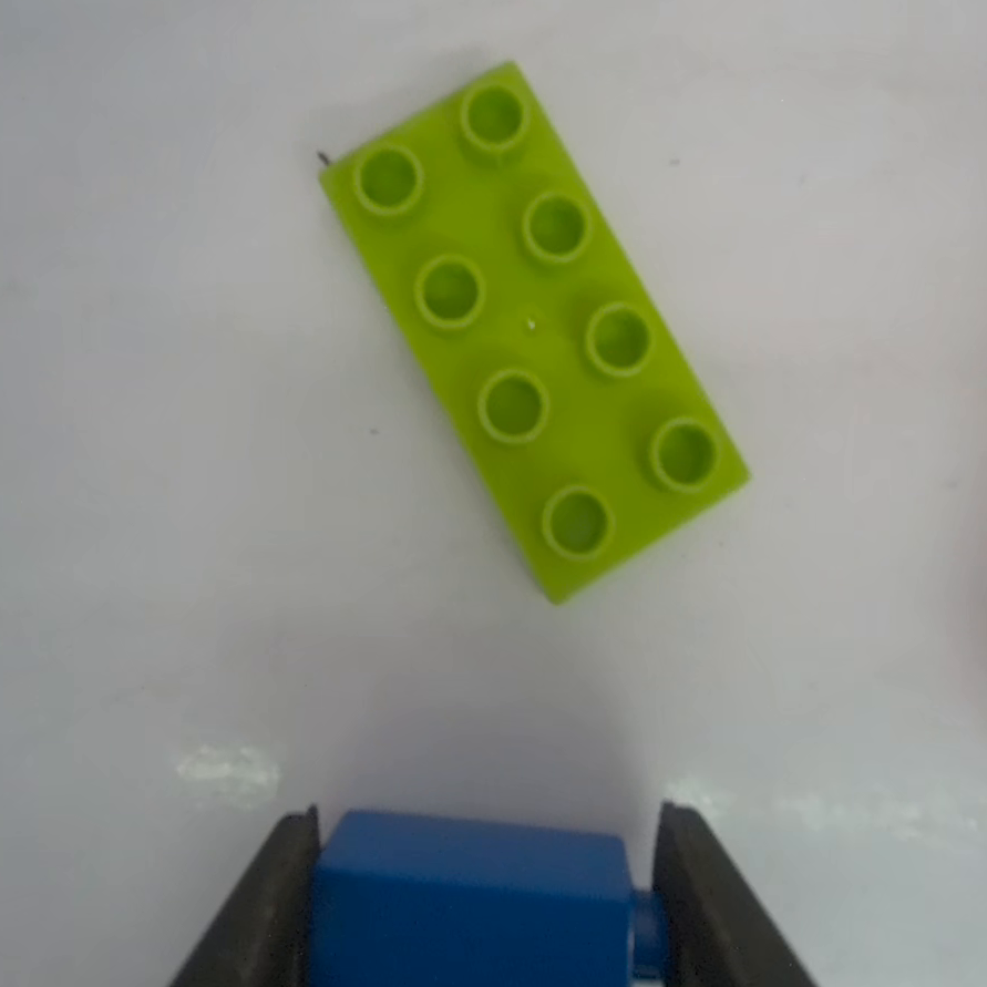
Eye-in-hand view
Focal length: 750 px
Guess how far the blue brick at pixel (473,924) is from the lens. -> That's 7.8 cm.
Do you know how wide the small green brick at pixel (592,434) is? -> I'd say 3.0 cm.
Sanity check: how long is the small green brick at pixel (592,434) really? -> About 6.1 cm.
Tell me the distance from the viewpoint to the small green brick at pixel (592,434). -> It's 9.8 cm away.
